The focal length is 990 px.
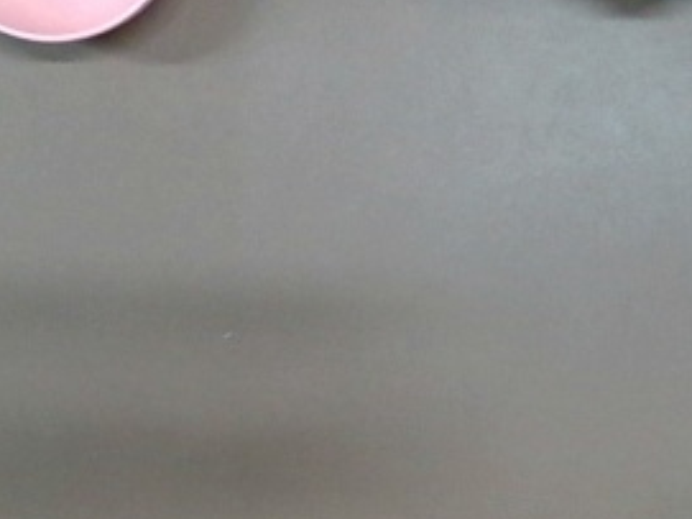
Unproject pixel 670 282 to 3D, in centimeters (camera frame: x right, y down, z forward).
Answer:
(18.1, 1.3, 54.1)

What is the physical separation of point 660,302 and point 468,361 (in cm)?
11.2

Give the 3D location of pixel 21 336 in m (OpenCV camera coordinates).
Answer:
(-0.183, 0.044, 0.571)

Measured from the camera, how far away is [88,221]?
563 millimetres

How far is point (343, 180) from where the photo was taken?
551 millimetres

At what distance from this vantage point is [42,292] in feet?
1.865

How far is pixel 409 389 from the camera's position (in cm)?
55.7

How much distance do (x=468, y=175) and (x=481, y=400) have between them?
126mm

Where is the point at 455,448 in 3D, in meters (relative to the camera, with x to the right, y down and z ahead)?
(0.063, 0.108, 0.558)

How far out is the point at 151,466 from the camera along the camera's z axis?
57.2 centimetres

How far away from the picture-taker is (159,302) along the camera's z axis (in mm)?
564

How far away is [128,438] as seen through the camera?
1.875 ft

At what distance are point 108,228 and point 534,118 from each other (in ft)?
0.800

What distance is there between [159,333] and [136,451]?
7.0 cm

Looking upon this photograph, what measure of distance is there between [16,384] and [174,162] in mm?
157

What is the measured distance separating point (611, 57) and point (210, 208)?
0.770 ft

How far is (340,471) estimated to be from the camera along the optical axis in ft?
1.850

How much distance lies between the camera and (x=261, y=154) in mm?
553
